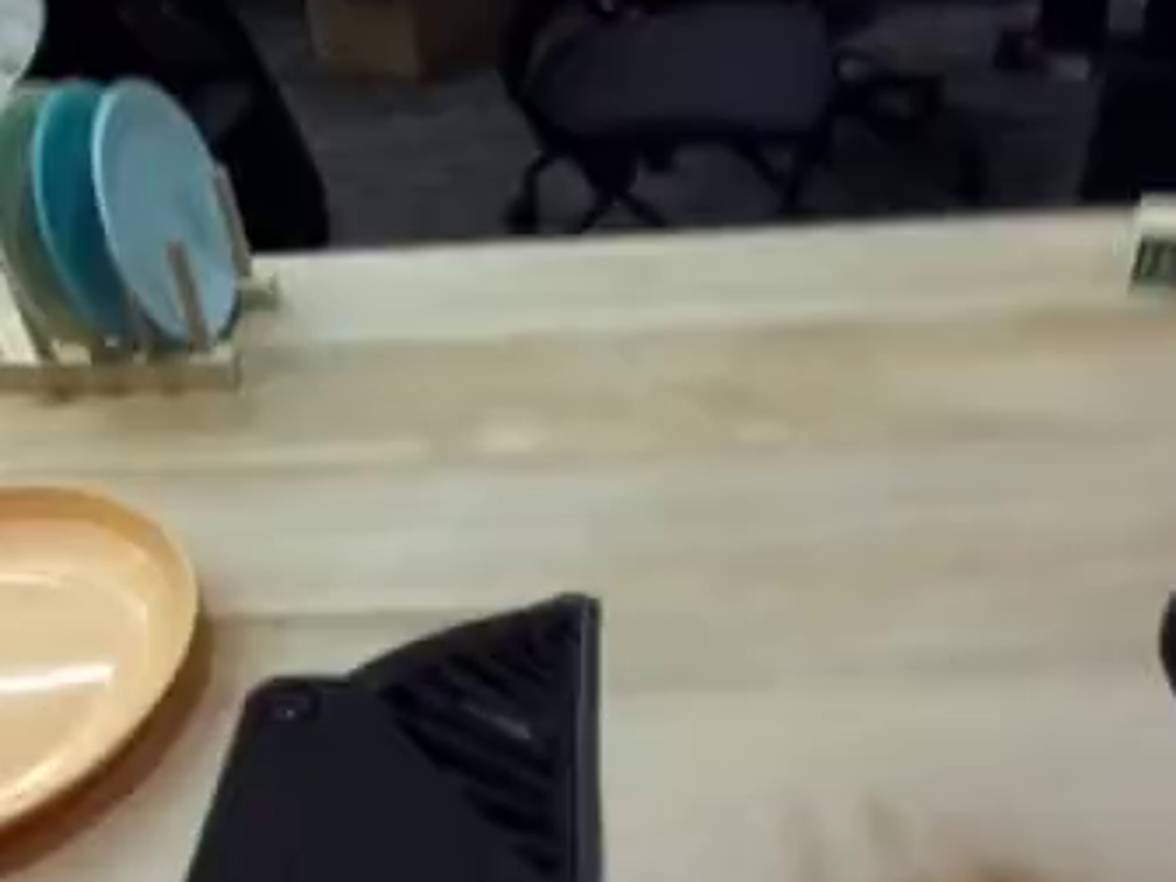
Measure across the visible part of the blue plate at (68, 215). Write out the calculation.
True size: about 10.6 cm
Opposite edges: (59, 85), (89, 325)
Apparent size = sqrt((89 - 59)^2 + (325 - 85)^2) = 242 px
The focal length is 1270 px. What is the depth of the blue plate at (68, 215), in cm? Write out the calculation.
Distance from the camera = focal length * true size / apparent size = 1270 * 10.6 / 242 = 55.6 cm
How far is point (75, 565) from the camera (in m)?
0.479
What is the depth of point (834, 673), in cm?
43.6
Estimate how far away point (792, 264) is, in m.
0.613
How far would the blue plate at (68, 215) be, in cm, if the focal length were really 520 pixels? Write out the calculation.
Distance from the camera = focal length * true size / apparent size = 520 * 10.6 / 242 = 22.8 cm
